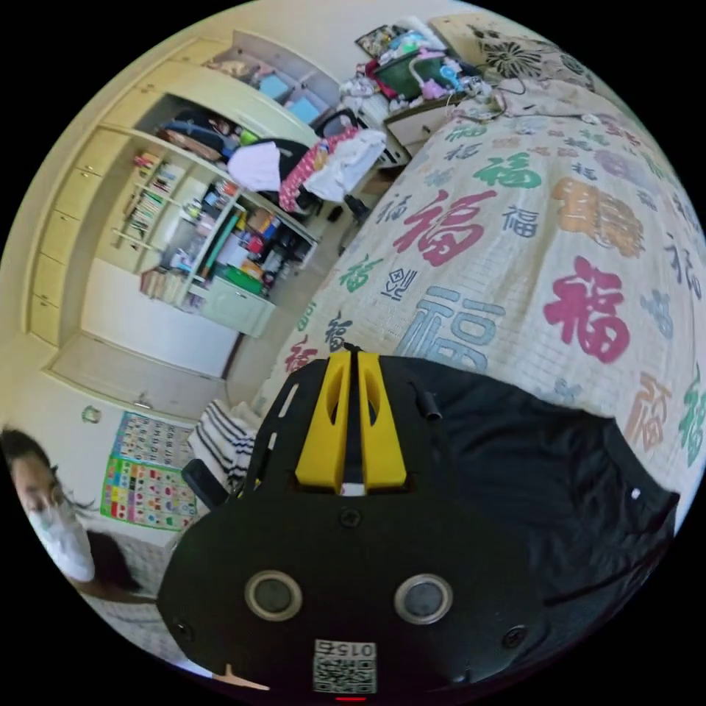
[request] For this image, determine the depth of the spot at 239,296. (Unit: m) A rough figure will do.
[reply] 1.53 meters
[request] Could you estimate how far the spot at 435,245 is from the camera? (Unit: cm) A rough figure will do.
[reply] 30 centimeters
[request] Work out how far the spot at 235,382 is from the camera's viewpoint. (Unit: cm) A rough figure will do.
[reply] 197 centimeters
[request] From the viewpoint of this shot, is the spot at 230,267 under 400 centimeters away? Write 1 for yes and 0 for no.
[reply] 1
